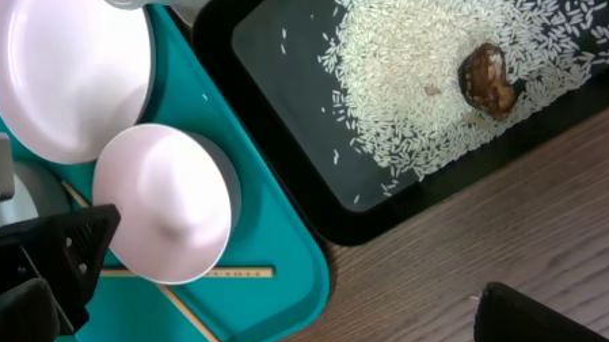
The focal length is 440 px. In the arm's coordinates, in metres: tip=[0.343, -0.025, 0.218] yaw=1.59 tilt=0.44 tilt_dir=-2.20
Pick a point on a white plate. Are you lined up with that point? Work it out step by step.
White plate: at (67, 45)
Going straight down, the gripper lands at: (380, 144)
Error right in the picture ≈ -0.272 m
Error up in the picture ≈ 0.069 m
Picture right, in the arm's axes = (cos(yaw), sin(yaw)) = (cos(1.59), sin(1.59)) = (-0.019, 1.000)
Picture up, in the arm's axes = (-sin(yaw), cos(yaw)) = (-1.000, -0.019)
Move = error right × picture right + error up × picture up = -0.272 × (-0.019, 1.000) + 0.069 × (-1.000, -0.019) = (-0.064, -0.273) m
Target = tip + move = (0.343, -0.025) + (-0.064, -0.273) = (0.279, -0.298) m
Distance to move = √((-0.064)² + (-0.273)²) = 0.280 m
Lined up (within 0.02 m)? 0.280 ≥ 0.02, so no
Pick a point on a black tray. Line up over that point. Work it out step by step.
Black tray: at (350, 227)
Going straight down, the gripper lands at: (380, 144)
Error right in the picture ≈ -0.016 m
Error up in the picture ≈ -0.059 m
Picture right, in the arm's axes = (cos(yaw), sin(yaw)) = (cos(1.59), sin(1.59)) = (-0.019, 1.000)
Picture up, in the arm's axes = (-sin(yaw), cos(yaw)) = (-1.000, -0.019)
Move = error right × picture right + error up × picture up = -0.016 × (-0.019, 1.000) + (-0.059) × (-1.000, -0.019) = (0.059, -0.015) m
Target = tip + move = (0.343, -0.025) + (0.059, -0.015) = (0.402, -0.040) m
Distance to move = √(0.059² + (-0.015)²) = 0.061 m
Lined up before the move (within 0.02 m)? 0.061 ≥ 0.02, so no
